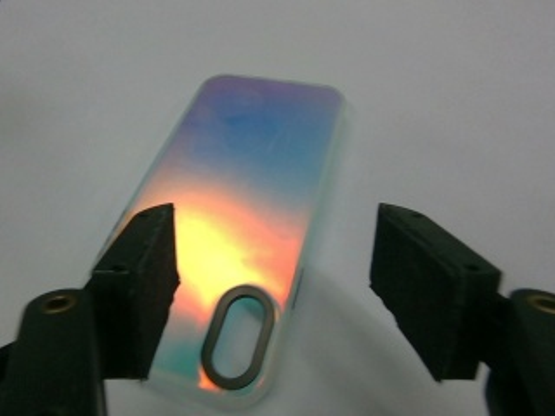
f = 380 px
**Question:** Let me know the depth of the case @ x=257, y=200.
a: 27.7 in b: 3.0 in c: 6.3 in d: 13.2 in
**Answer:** c: 6.3 in

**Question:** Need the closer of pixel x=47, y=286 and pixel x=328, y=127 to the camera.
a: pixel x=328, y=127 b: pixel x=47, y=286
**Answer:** b: pixel x=47, y=286

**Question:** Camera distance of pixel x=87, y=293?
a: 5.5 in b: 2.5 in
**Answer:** b: 2.5 in

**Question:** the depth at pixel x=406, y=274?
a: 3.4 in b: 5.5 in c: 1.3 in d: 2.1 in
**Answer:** a: 3.4 in

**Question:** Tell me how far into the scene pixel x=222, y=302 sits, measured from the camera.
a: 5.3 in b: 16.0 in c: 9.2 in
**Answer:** a: 5.3 in

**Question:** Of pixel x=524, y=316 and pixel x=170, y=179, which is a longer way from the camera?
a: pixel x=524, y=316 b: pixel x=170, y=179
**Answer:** b: pixel x=170, y=179

